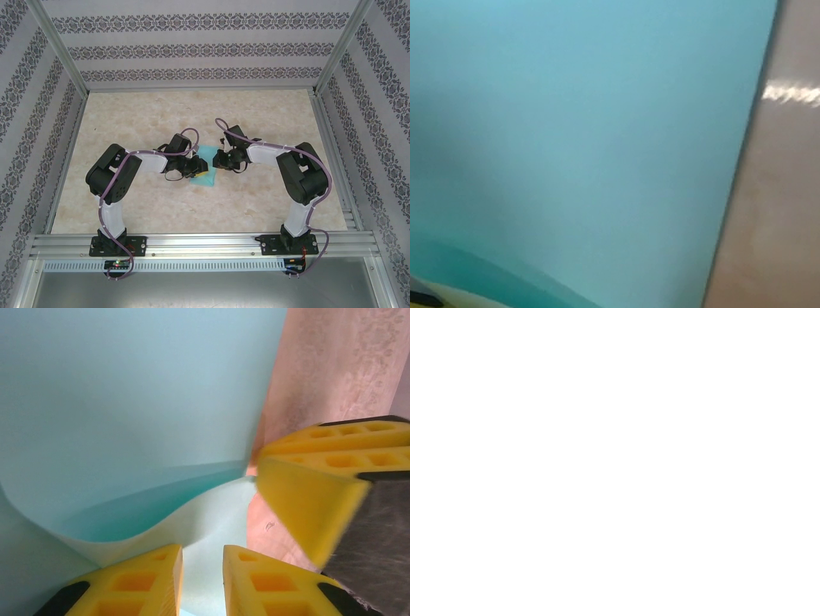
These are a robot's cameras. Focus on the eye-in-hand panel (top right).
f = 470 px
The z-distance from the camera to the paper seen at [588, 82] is 3.8 inches.
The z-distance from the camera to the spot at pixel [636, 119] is 3.6 inches.
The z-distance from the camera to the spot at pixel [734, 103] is 3.1 inches.
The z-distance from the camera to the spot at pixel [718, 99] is 3.2 inches.
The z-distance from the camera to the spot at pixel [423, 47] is 5.0 inches.
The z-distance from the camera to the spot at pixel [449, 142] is 5.0 inches.
